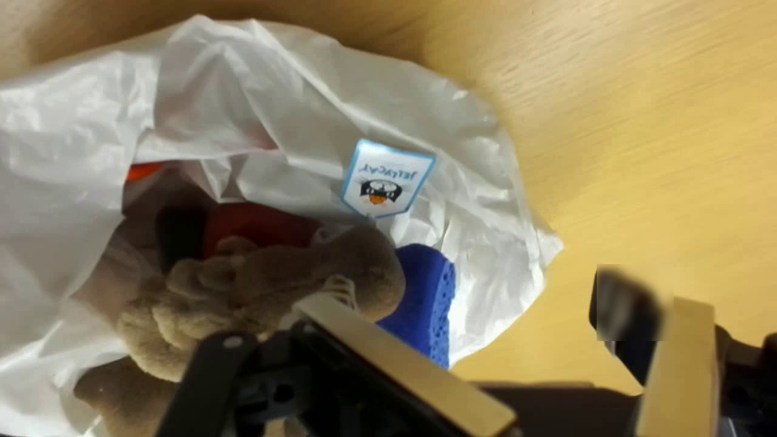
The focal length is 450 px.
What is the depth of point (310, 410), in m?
0.114
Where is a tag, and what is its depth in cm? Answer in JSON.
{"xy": [388, 179], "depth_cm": 19.4}
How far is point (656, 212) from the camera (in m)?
0.347
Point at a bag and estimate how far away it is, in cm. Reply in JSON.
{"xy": [60, 151], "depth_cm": 15.5}
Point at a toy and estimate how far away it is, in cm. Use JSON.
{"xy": [273, 282], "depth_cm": 18.6}
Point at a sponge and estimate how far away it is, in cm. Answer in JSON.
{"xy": [419, 291], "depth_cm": 20.5}
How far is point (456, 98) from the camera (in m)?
0.184
